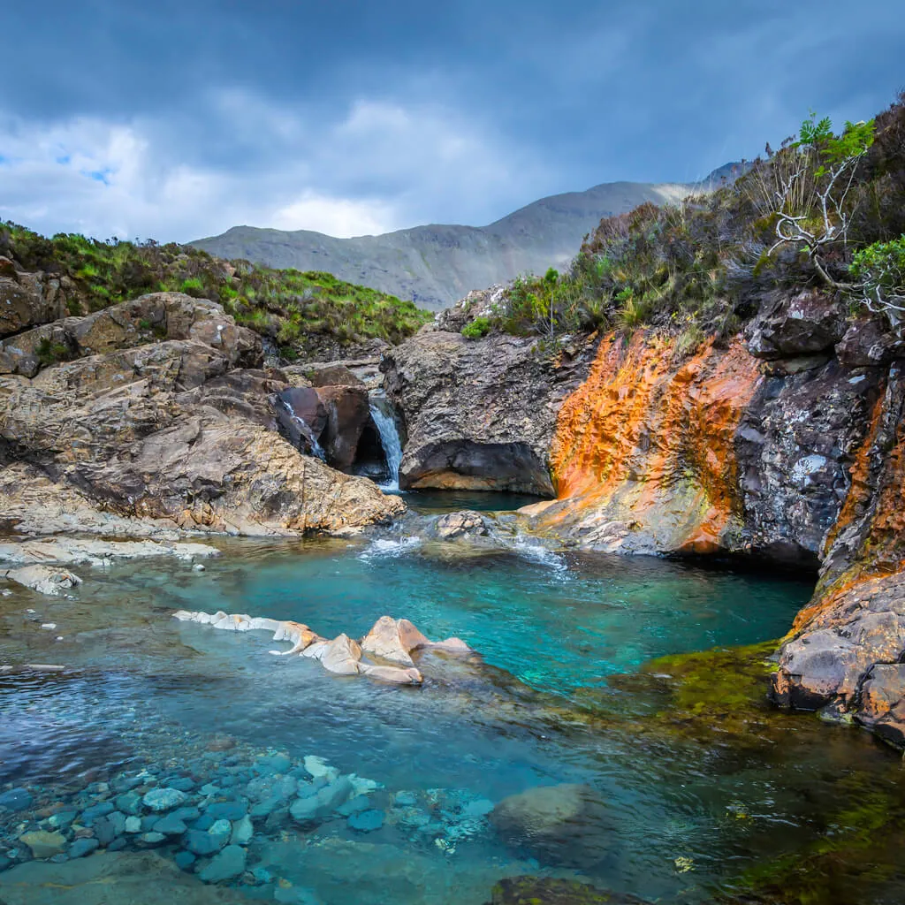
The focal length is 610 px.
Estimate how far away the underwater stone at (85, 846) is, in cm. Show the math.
Edges: (68, 850), (99, 844)
Physical size ≈ 13.4 cm
Size in the image = √((99 - 68)² + (850 - 844)²) = 32 px
Depth = focal length · physical size / size in the image = 610 · 13.4 / 32 = 255.4 cm
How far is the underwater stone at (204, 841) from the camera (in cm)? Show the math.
Edges: (186, 834), (228, 840)
Physical size ≈ 18.6 cm
Size in the image = √((228 - 186)² + (840 - 834)²) = 42 px
Depth = focal length · physical size / size in the image = 610 · 18.6 / 42 = 270.1 cm
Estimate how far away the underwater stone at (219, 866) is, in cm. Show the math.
Edges: (206, 882), (246, 848)
Physical size ≈ 21.8 cm
Size in the image = √((246 - 206)² + (882 - 848)²) = 52 px
Depth = focal length · physical size / size in the image = 610 · 21.8 / 52 = 255.7 cm
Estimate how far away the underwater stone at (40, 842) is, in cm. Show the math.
Edges: (24, 844), (65, 837)
Physical size ≈ 17.6 cm
Size in the image = √((65 - 24)² + (844 - 837)²) = 42 px
Depth = focal length · physical size / size in the image = 610 · 17.6 / 42 = 255.6 cm
